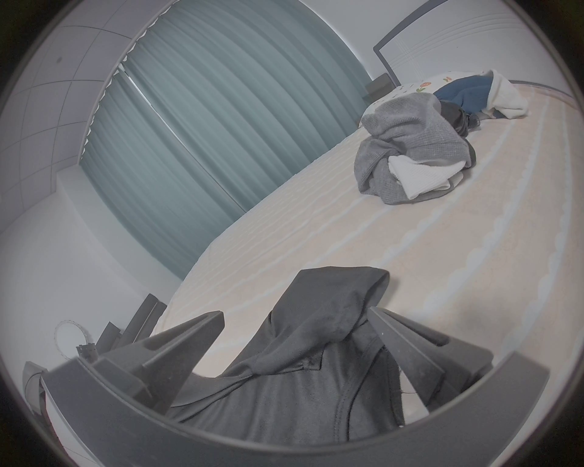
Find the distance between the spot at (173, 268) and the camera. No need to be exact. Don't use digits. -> Two thousand fifteen millimetres
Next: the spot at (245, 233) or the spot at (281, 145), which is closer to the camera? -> The spot at (245, 233)
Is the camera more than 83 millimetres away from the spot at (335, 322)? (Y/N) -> Y
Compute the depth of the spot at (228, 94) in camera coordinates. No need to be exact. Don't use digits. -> One thousand eighteen millimetres
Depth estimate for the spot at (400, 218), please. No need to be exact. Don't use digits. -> One hundred ninety-eight millimetres
